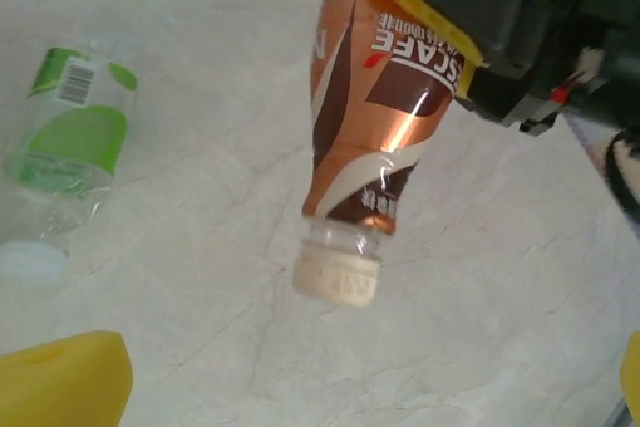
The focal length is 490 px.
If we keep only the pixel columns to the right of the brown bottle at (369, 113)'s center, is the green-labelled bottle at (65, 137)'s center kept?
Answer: no
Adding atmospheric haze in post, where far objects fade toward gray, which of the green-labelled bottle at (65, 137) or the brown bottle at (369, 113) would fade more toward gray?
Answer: the green-labelled bottle
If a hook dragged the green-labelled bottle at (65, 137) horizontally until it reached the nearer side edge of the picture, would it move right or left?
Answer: left
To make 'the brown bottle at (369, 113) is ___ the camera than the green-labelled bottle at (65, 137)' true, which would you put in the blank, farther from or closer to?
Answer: closer to
